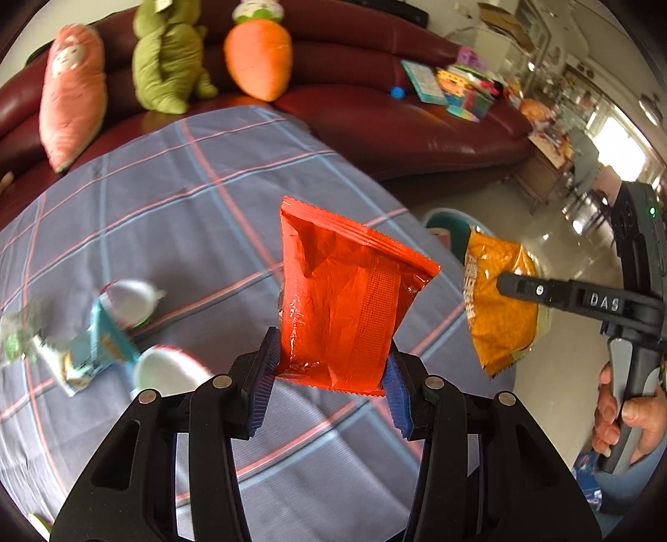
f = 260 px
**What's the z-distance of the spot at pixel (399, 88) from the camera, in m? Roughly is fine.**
1.04 metres, roughly.

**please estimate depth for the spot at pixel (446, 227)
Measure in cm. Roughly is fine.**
Maybe 48 centimetres.

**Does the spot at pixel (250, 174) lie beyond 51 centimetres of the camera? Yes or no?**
no

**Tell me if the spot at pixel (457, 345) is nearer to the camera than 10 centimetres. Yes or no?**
no

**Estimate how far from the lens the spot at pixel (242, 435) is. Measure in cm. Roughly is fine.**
6 centimetres from the camera.

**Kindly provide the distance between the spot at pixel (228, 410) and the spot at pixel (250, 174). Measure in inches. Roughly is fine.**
I get 13 inches.

